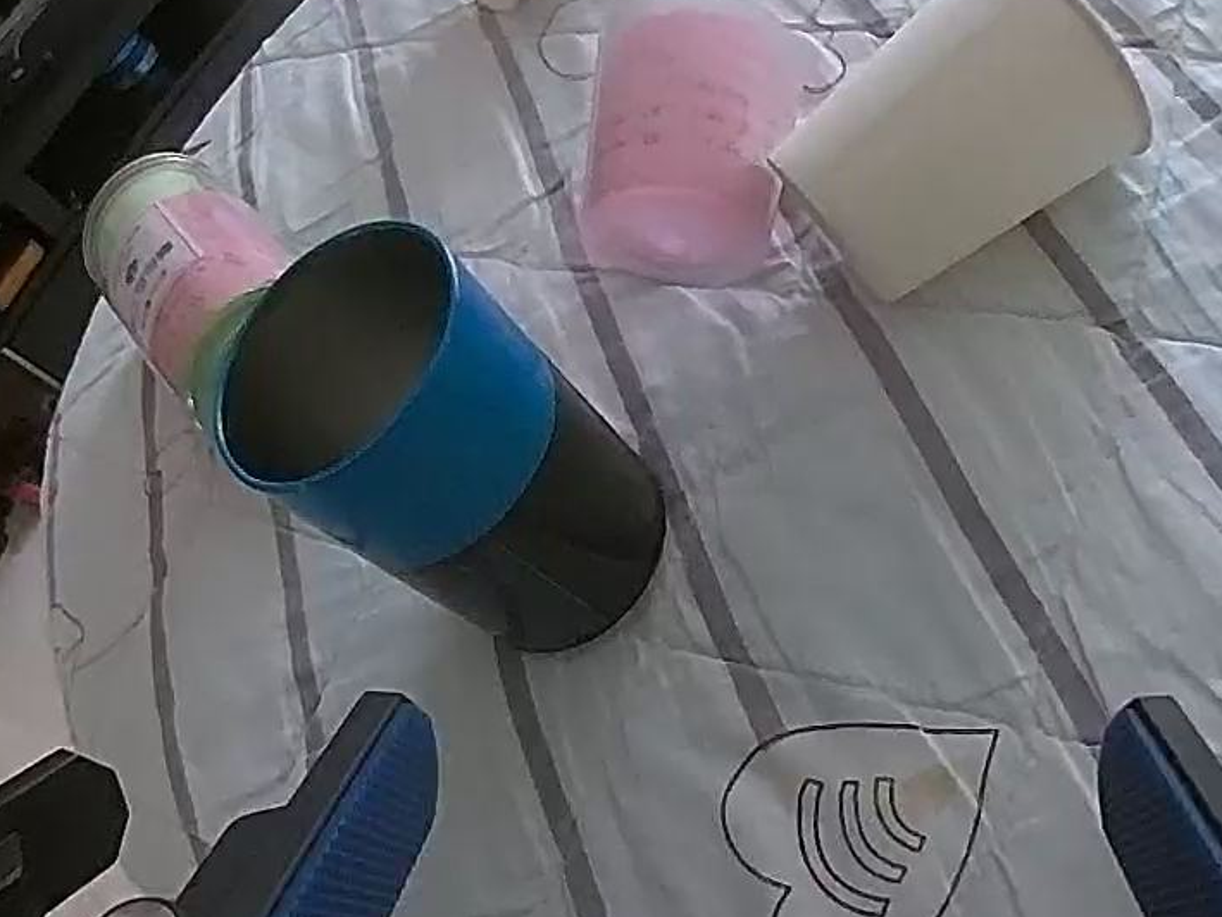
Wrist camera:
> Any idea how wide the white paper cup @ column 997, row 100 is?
2.3 inches
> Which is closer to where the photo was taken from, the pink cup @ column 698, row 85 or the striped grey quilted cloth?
the striped grey quilted cloth
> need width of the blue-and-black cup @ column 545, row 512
2.3 inches
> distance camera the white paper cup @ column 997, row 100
10.0 inches
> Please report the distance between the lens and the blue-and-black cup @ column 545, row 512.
9.2 inches
